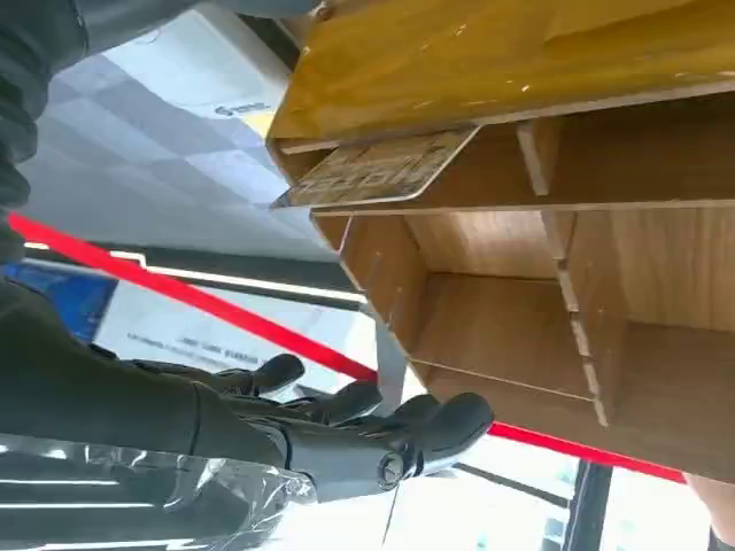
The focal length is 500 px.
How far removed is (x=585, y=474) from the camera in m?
3.000

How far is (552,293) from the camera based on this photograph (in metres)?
0.244

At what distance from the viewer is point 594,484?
2.975 m

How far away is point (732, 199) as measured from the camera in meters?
0.122

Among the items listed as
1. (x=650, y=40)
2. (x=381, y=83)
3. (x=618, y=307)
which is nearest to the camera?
(x=650, y=40)

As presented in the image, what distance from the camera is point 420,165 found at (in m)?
0.132

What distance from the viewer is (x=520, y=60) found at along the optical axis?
0.135m

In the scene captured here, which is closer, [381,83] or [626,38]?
[626,38]

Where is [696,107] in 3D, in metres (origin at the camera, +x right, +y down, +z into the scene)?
(0.094, -0.048, 0.142)

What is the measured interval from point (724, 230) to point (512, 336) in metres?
0.098

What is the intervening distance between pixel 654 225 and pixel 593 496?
10.856ft

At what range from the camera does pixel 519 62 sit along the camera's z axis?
5.31 inches

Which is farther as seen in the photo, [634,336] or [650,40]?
[634,336]

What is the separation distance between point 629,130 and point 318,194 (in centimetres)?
9.5

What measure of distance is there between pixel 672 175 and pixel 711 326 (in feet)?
0.391

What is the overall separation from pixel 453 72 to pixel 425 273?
14.6cm

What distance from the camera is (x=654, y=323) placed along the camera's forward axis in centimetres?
23.3

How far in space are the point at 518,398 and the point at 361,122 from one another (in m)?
0.165

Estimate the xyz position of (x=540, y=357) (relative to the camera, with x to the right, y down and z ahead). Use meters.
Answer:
(0.081, 0.038, 0.233)

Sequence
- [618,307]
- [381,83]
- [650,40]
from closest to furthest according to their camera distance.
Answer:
[650,40] → [381,83] → [618,307]

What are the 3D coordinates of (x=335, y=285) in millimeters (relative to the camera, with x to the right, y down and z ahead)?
(-207, 64, 3226)

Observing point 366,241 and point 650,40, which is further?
point 366,241

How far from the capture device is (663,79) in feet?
0.362
